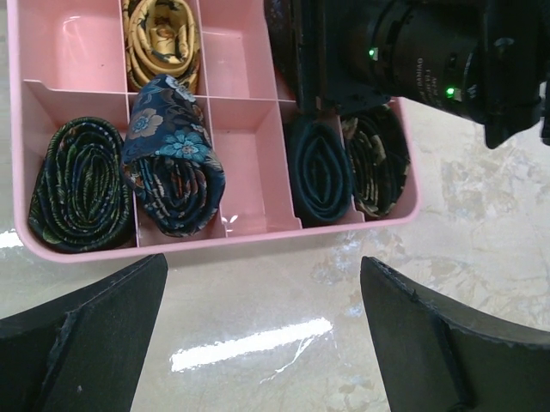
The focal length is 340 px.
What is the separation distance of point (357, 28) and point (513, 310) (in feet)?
1.426

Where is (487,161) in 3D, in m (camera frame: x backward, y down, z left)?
(-0.474, -0.067, -0.296)

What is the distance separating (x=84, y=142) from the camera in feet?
0.759

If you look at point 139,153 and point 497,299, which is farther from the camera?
point 497,299

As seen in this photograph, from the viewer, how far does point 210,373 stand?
29.2 cm

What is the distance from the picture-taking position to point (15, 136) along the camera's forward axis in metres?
0.198

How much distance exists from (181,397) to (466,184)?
0.421m

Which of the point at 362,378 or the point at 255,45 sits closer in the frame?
the point at 255,45

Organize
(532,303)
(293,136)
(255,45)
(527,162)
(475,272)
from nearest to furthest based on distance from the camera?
(293,136) → (255,45) → (475,272) → (532,303) → (527,162)

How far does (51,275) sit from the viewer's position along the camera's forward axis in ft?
0.857

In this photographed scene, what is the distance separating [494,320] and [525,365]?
0.033 meters

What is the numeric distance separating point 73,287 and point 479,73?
0.306 metres

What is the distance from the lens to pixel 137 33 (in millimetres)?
251

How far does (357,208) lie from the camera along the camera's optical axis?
30.4 centimetres

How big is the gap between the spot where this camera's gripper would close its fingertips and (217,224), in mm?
132

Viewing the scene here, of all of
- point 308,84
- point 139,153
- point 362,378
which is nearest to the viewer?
point 139,153

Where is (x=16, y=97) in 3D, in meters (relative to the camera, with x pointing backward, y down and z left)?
(-0.204, -0.069, 0.162)

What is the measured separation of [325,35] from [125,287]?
0.191m

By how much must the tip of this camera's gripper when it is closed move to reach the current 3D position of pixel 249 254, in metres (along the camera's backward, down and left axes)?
(-0.175, 0.020, 0.022)

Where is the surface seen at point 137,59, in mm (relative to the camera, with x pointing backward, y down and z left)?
(-253, -114, 110)

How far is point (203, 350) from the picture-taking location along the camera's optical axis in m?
0.293

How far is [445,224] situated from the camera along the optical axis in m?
0.423

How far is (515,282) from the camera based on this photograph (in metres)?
0.453

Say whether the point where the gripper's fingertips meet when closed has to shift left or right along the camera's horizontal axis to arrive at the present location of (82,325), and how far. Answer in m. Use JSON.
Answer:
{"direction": "left", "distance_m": 0.042}

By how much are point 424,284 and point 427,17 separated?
313mm

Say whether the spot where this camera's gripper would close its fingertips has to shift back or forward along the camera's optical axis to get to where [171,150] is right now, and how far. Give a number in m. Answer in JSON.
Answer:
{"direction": "forward", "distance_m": 0.062}
